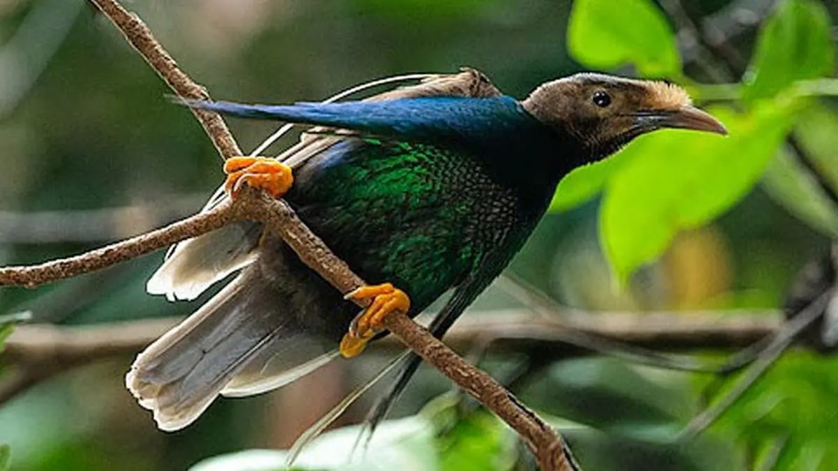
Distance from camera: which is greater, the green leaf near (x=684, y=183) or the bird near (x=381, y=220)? the green leaf
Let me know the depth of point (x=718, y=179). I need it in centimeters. 92.1 cm
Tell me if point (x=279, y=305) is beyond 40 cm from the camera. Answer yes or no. yes
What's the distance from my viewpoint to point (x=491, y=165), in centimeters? 80.4 cm
